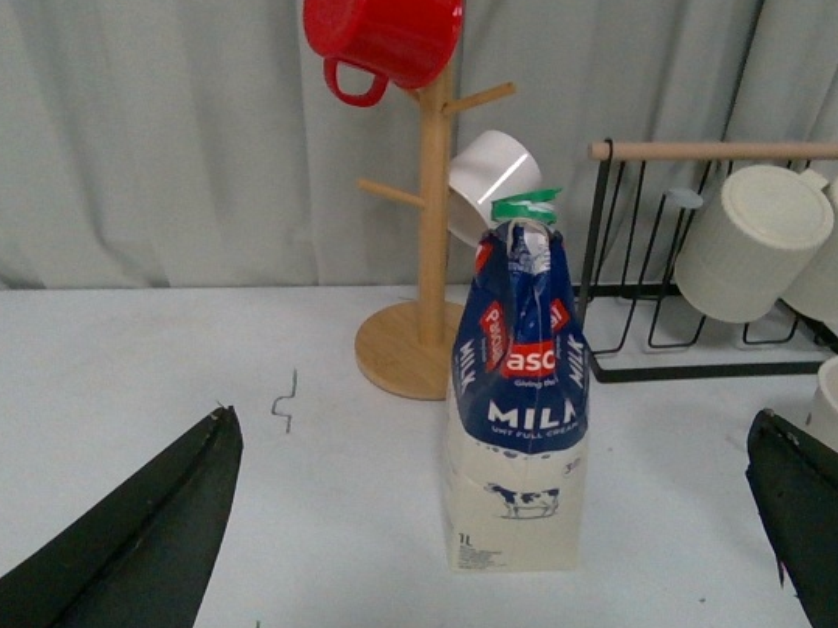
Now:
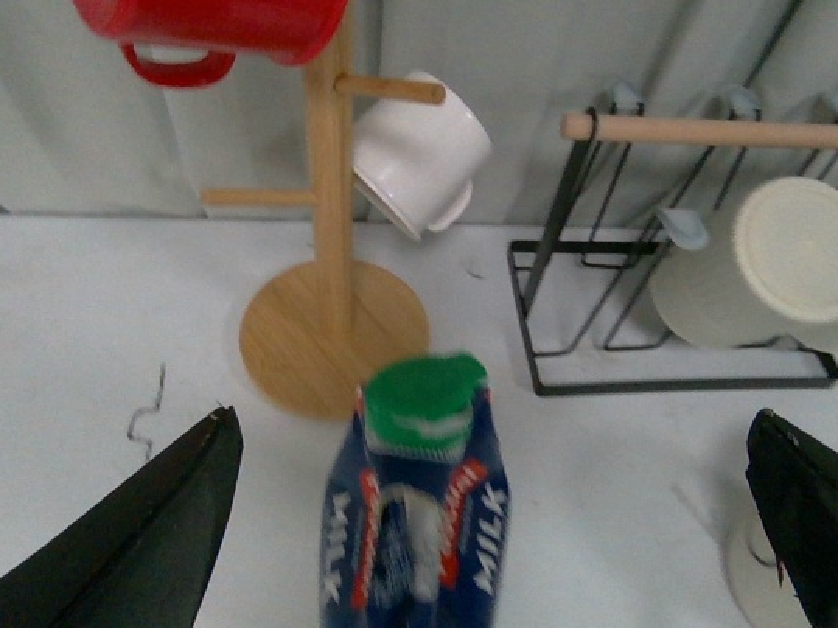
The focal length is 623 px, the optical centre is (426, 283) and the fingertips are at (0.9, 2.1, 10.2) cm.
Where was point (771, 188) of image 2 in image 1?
[743, 171]
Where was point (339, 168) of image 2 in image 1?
[441, 177]
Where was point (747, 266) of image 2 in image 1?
[735, 216]
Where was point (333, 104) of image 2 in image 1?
[440, 125]
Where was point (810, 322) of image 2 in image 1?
[792, 249]
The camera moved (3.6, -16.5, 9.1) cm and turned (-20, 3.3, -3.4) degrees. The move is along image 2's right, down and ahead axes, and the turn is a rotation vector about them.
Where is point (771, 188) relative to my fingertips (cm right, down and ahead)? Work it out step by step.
In image 1: (743, 171)
Lens distortion: small
Corrected for the turn = (743, 171) rotated by (20, -3.3, 3.4) degrees = (750, -50)
Disparity in y = -50 - 188 = -238 px
Pixels from centre = -50 - 283 = -333 px
Depth = (focal length × move down - pixels from centre × move ahead) / disparity = (623 × (-16.5) - (-333) × 9.1) / (-238) = (-10279.5 - (-3030.3)) / (-238) = -7249.2 / (-238) = 30.5 cm
Right of the camera ≈ 17.1 cm
Down from the camera ≈ -4.7 cm
From the fingertips = (right, down, depth) - fingertips = (17.1, -4.7, 30.5) - (0.9, 2.1, 10.2) = (16.2, -6.8, 20.3) cm
Would closing now pinch that exact spot? no
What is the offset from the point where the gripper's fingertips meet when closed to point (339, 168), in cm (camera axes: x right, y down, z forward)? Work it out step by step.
In image 1: (441, 177)
Lens distortion: small
Corrected for the turn = (441, 177) rotated by (20, -3.3, 3.4) degrees = (419, -71)
Disparity in y = -71 - 168 = -239 px
Pixels from centre = -71 - 283 = -354 px
Depth = (focal length × move down - pixels from centre × move ahead) / disparity = (623 × (-16.5) - (-354) × 9.1) / (-239) = (-10279.5 - (-3221.4)) / (-239) = -7058.1 / (-239) = 29.5 cm
Right of the camera = (x - centre x) × depth / focal length = (339 - 426) × 29.5 / 623 = -4.1 cm
Down from the camera = (y - centre y) × depth / focal length = (168 - 283) × 29.5 / 623 = -5.4 cm
From the fingertips = (right, down, depth) - fingertips = (-4.1, -5.4, 29.5) - (0.9, 2.1, 10.2) = (-5.0, -7.5, 19.3) cm
Would closing now pinch that exact spot? no
